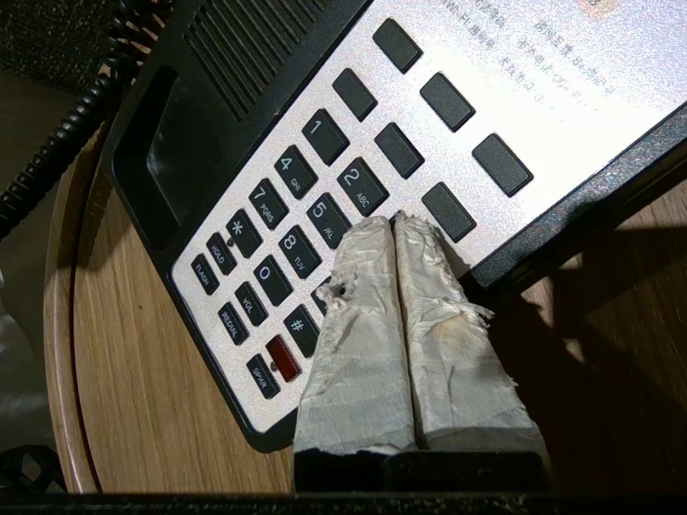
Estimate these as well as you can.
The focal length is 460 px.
What distance separates the spot at pixel (632, 134) from the camera? Use m.
approximately 0.098 meters
Quick one: depth of the spot at pixel (301, 271)? Use m.
approximately 0.145 meters
Let me know whether the spot at pixel (457, 247) is farther from the camera than 0.07 meters.
yes
How far is the spot at pixel (301, 271) located from the spot at pixel (644, 482)? Use m.
approximately 0.123 meters
